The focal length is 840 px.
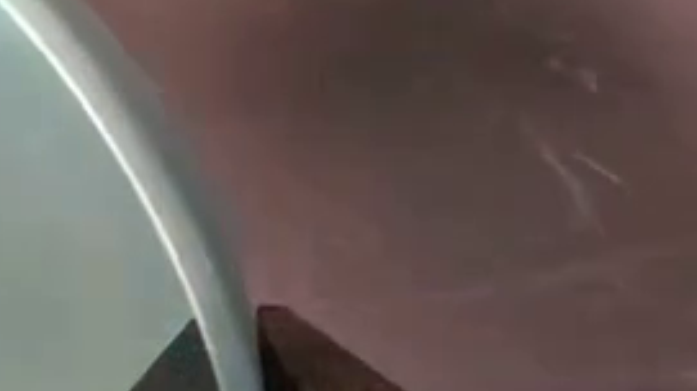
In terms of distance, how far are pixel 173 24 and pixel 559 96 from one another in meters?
0.119

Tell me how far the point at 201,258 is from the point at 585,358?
21.2cm

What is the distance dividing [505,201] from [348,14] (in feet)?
0.240

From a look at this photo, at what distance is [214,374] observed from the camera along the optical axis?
0.267 ft

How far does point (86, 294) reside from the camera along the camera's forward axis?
11.9cm

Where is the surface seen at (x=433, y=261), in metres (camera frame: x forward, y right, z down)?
(0.273, 0.025, 0.021)

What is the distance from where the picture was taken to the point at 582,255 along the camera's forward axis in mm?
263

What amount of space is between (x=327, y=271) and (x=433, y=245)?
0.116ft

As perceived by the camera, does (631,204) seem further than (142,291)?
Yes

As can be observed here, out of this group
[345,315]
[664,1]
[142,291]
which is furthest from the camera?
[345,315]

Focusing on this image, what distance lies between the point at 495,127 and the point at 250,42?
0.256 feet

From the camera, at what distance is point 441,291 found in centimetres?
27.5

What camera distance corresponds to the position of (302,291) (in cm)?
28.5

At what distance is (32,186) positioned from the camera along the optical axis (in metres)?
0.117

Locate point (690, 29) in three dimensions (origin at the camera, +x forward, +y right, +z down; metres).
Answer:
(0.240, 0.087, -0.044)

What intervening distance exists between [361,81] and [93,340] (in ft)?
0.514

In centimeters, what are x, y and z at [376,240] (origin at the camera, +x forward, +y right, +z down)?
(27.4, 0.8, 1.4)

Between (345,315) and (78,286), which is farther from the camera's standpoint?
(345,315)

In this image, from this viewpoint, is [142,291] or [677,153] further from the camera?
[677,153]

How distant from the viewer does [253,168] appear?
0.275 m

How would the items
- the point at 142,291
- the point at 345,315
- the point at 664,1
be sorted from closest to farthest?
the point at 142,291, the point at 664,1, the point at 345,315

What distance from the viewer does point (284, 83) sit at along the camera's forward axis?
0.265 meters

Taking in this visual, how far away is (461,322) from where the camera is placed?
27.6cm
